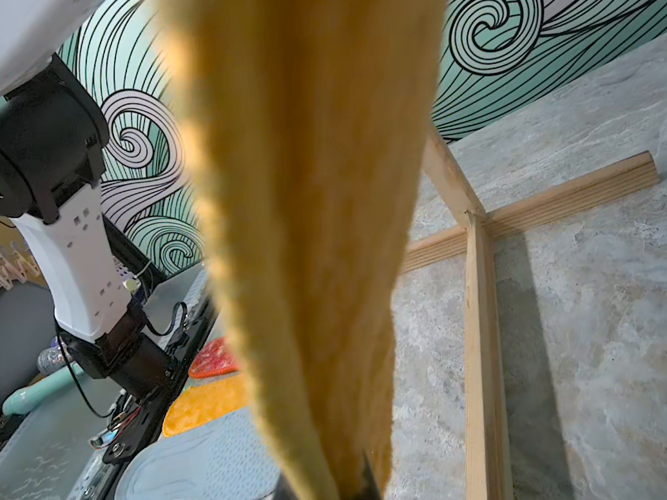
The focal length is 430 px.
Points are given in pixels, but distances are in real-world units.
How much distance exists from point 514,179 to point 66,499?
2.152 feet

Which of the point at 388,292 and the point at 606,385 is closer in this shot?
the point at 388,292

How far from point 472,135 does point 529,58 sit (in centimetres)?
11.3

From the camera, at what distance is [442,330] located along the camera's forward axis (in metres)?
0.378

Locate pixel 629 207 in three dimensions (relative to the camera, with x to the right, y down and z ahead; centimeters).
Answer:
(23.0, -3.2, 34.7)

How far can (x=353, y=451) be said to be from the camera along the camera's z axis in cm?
7.7

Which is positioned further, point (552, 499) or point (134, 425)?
point (134, 425)

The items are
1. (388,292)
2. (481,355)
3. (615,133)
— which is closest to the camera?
(388,292)

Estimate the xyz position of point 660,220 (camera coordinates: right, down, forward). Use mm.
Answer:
(236, -21, 321)

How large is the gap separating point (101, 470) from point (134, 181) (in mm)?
475

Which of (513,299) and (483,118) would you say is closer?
(513,299)

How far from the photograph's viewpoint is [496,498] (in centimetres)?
23.8

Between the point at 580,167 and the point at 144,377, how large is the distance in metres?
0.552

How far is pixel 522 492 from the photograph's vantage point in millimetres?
252

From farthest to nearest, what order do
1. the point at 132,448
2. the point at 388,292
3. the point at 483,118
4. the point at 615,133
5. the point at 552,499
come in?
the point at 483,118 → the point at 132,448 → the point at 615,133 → the point at 552,499 → the point at 388,292

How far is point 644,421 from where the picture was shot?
23.9cm

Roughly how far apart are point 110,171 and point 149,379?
42.8 cm

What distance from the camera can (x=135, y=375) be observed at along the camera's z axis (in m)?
0.558

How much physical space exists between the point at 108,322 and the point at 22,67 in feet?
1.051

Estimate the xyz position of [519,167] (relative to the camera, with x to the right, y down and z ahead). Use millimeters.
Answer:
(204, -86, 484)

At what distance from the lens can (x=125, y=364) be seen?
0.546 meters

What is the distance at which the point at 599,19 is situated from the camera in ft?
1.763

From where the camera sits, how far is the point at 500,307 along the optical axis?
1.168ft
